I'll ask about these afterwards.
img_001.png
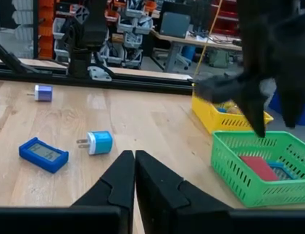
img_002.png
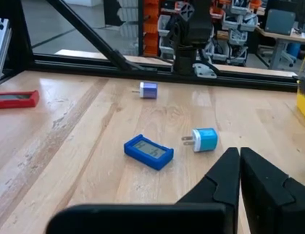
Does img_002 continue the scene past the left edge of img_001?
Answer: Yes.
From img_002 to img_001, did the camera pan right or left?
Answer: Right.
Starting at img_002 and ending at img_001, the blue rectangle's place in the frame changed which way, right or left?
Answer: Left.
